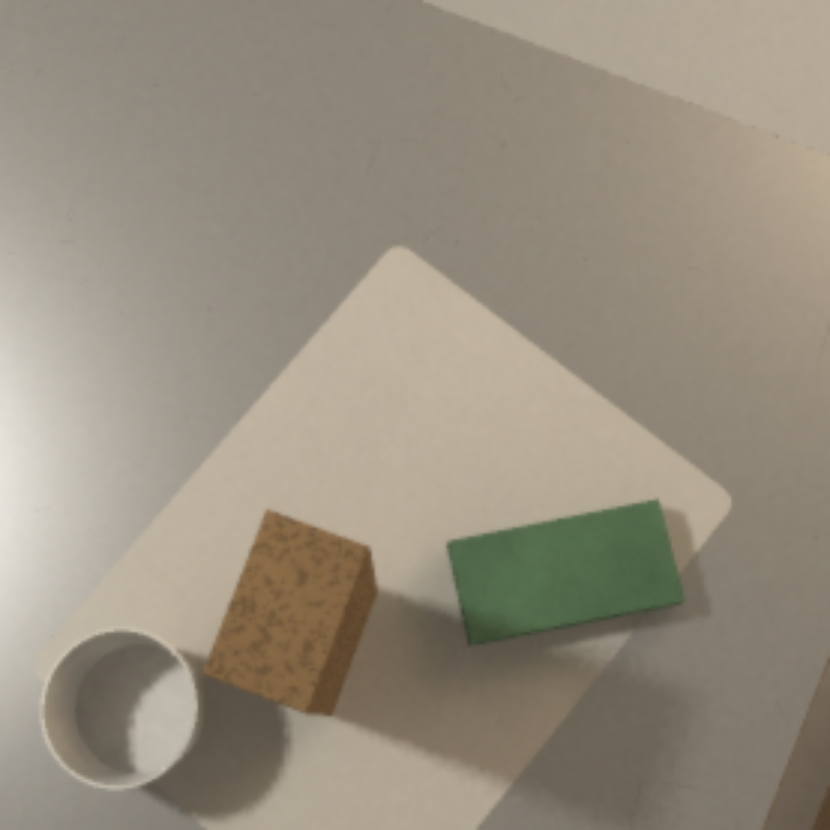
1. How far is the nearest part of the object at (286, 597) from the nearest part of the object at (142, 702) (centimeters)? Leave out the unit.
2.5
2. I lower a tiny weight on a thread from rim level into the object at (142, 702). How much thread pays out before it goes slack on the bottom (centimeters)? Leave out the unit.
4.8
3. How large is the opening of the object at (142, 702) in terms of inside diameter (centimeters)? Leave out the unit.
8.0
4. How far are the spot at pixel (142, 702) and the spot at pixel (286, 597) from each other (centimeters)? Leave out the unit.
20.9
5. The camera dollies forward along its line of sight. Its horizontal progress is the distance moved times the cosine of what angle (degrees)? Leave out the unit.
76
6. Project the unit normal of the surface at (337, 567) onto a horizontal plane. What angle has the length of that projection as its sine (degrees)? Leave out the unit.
0
